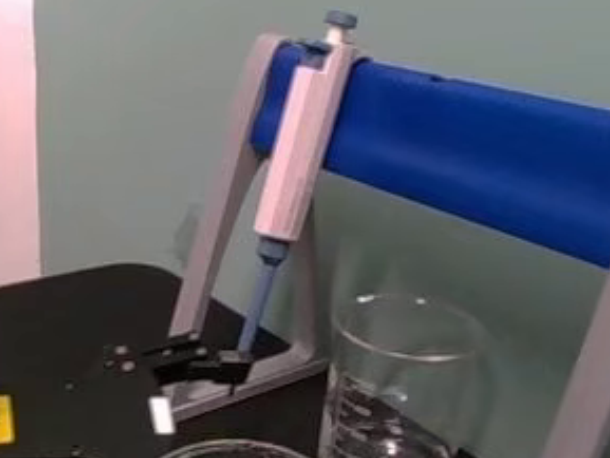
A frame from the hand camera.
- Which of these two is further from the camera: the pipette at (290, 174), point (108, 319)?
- Point (108, 319)
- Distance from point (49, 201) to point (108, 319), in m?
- About 0.400 m
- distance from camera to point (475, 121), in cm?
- About 44.6 cm
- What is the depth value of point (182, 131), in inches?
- About 32.1 in
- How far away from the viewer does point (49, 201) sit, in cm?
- About 107.2 cm
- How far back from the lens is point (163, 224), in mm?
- About 869 mm
